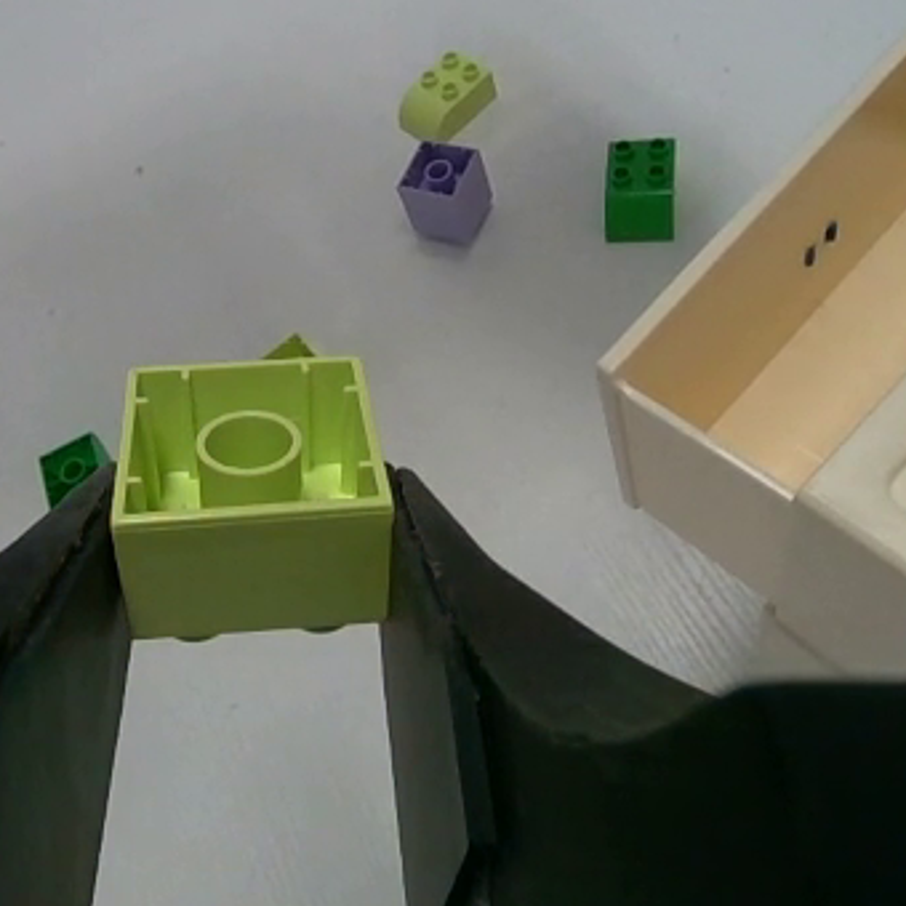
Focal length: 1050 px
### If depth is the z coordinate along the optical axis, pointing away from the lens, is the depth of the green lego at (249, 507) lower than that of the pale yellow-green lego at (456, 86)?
Yes

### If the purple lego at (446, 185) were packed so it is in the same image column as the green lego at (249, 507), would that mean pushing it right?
No

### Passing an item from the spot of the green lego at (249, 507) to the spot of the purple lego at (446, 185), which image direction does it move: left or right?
Right

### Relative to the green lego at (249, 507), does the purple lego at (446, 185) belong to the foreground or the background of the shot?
The background

